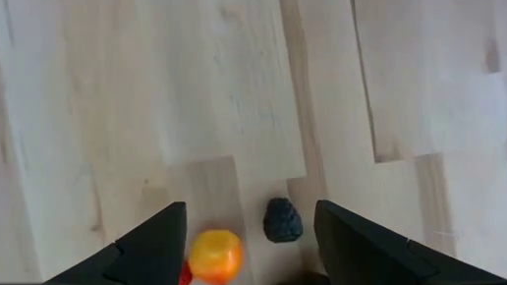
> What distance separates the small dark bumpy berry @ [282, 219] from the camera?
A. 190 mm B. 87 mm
A
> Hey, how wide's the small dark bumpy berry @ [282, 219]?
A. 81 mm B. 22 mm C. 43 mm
B
